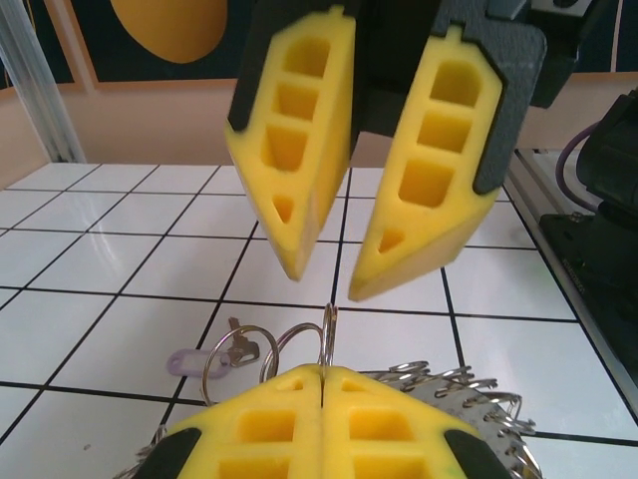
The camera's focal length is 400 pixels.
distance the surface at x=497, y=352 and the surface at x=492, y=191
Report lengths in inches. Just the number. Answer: 9.6
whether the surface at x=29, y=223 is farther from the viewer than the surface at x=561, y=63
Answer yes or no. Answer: Yes
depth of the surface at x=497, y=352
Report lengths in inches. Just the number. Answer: 11.5
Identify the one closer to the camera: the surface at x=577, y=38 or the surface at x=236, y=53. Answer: surface at x=577, y=38
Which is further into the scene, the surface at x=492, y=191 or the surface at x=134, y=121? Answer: surface at x=134, y=121
